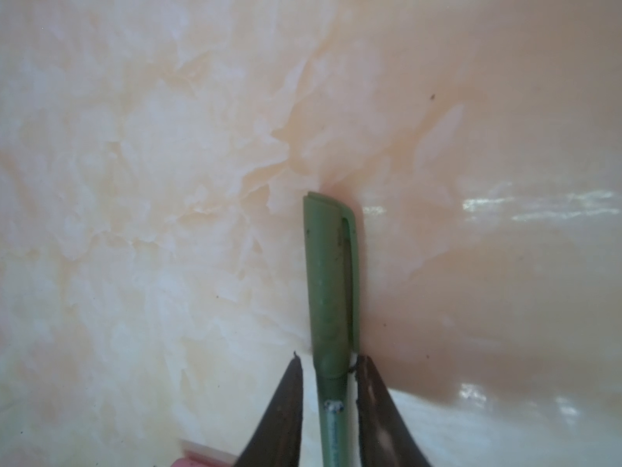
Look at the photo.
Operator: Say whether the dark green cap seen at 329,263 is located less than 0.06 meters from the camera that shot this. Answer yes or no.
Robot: no
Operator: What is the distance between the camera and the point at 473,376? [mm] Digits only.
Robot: 82
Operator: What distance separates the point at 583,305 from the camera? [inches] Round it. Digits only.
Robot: 3
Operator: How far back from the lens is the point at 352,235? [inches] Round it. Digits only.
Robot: 3
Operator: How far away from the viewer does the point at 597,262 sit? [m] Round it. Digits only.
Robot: 0.06
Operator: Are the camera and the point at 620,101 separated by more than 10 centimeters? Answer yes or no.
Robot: no
